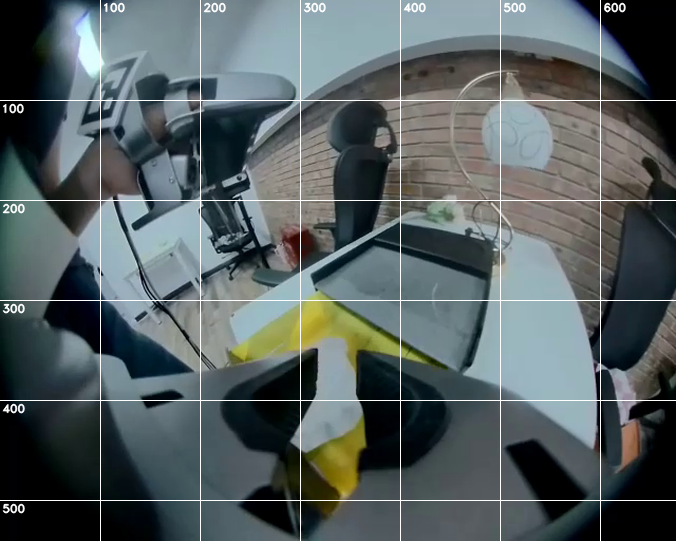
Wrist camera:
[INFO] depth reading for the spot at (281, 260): 205 centimeters.
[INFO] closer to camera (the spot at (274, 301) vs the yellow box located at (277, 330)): The yellow box located at (277, 330).
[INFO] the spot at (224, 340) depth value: 103 centimeters.
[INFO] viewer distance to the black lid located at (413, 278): 20 centimeters.
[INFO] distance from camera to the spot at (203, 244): 182 centimeters.
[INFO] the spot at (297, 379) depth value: 8 centimeters.
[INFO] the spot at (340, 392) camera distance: 16 centimeters.
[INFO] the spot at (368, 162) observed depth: 37 centimeters.
